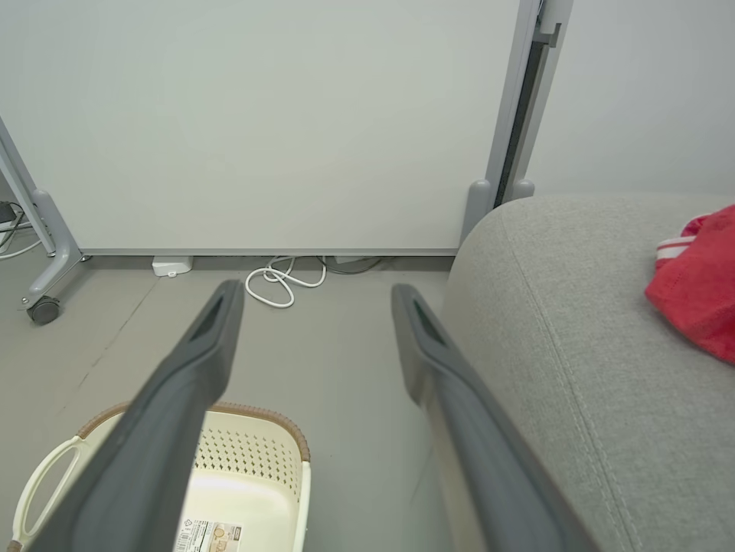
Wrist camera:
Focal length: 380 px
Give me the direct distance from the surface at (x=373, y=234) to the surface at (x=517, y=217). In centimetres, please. 40.2 cm
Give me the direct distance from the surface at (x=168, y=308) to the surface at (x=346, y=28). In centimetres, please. 65.2 cm
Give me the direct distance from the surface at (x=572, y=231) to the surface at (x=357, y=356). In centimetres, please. 43.0 cm
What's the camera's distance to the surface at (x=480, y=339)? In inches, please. 15.2 in
